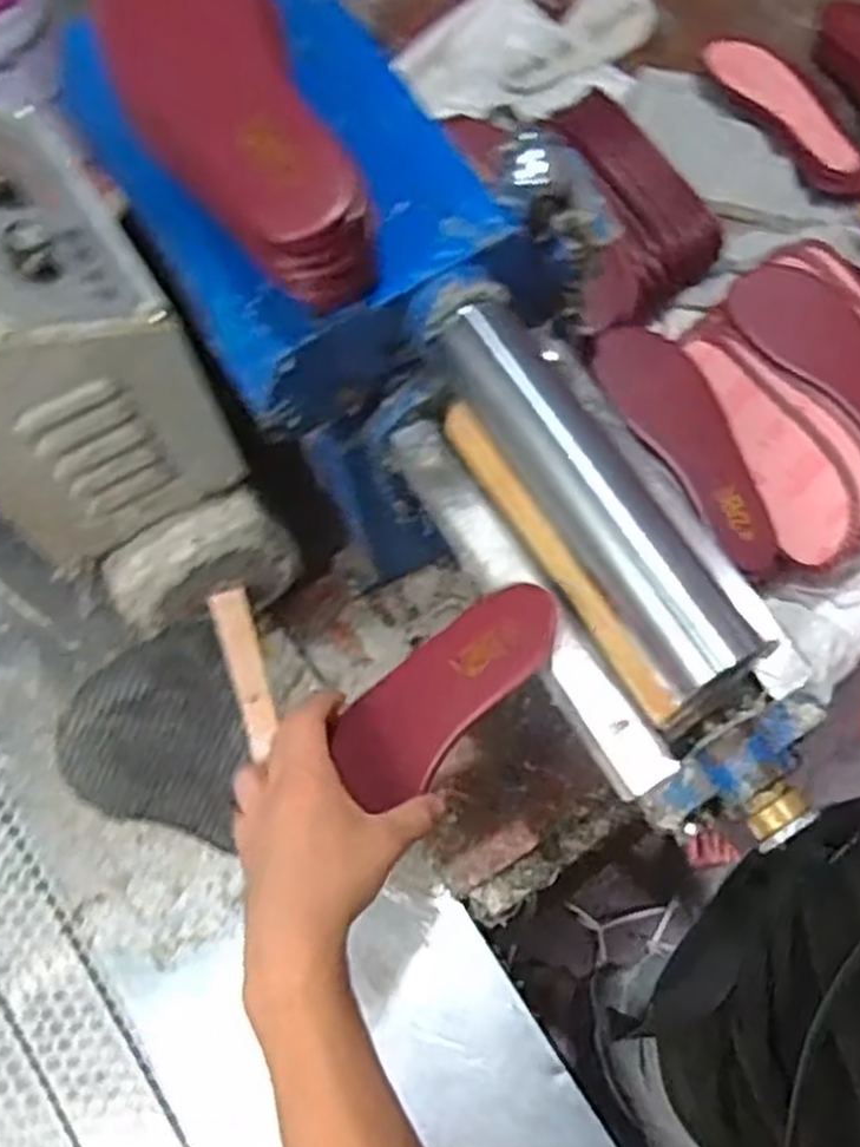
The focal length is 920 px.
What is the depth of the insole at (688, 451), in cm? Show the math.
Edge pixels: (600, 335), (778, 566)
Real span: about 23.9 cm
Span in pixels = sqrt((778 - 600)^2 + (566 - 335)^2) = 292 px
Distance from the camera = focal length * real span / span in pixels = 920 * 23.9 / 292 = 75.3 cm
